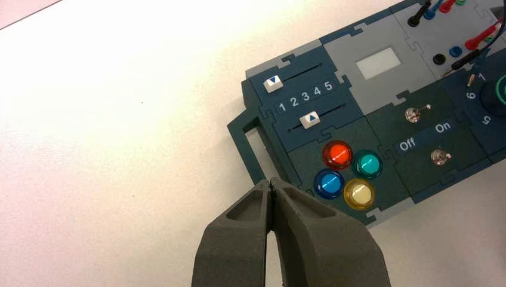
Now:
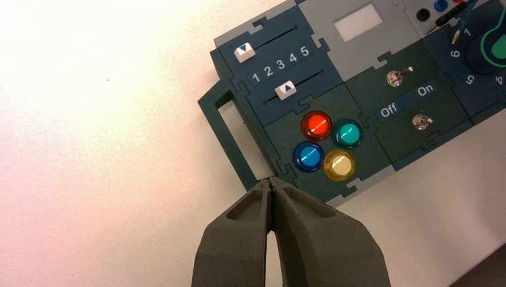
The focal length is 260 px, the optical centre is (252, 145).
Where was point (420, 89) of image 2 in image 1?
[438, 127]
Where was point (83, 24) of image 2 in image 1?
[126, 53]
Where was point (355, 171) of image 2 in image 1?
[375, 201]
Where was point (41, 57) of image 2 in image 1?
[85, 79]
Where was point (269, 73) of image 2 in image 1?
[294, 104]
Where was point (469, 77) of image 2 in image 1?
[486, 118]
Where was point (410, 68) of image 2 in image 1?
[428, 106]
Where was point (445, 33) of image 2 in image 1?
[460, 77]
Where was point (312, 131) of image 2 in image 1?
[334, 159]
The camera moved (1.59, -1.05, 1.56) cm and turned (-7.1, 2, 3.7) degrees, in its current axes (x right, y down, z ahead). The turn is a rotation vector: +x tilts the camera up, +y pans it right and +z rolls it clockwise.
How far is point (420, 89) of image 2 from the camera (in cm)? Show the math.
In image 1: (438, 127)
Lens distortion: small
Without the rotation = (438, 127) rotated by (7.1, -2, -3.7) degrees = (425, 83)
Parallax in y = 83 - 89 = -6 px, too small to triangulate
Estimated depth ≈ 27.5 cm
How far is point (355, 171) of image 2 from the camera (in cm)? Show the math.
In image 1: (375, 201)
Lens distortion: small
Without the rotation = (375, 201) rotated by (7.1, -2, -3.7) degrees = (364, 160)
Parallax in y = 160 - 171 = -11 px
Pixels from centre = 160 - 145 = 15 px
Depth = (focal length × move down - pixels from centre × move ahead) / parallax = (260 × (-1.05) - 15 × 1.56) / (-11) = (-273 - 23.4) / (-11) = -296.4 / (-11) = 26.9 cm
